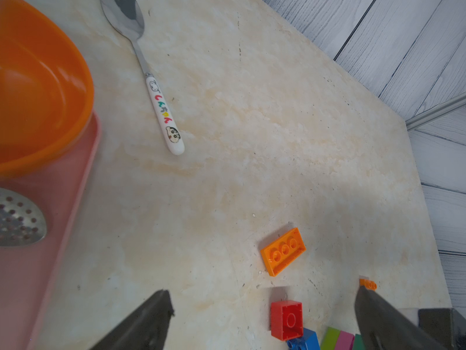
Suppose the green brick at (331, 337) and the spoon at (122, 12) swapped positions. From the camera's view, which side of the green brick at (331, 337) would the spoon at (122, 12) sit on, left or right?
Answer:
right
A gripper sweeps horizontally across the image from the right edge to the left edge. Which does it pass first, the spoon at (122, 12) or the green brick at (331, 337)?
Answer:
the green brick
Suppose the gripper picks items starting from the bottom of the frame and working up. Which of the green brick at (331, 337) or the spoon at (122, 12) does it pick second?
Answer:
the spoon
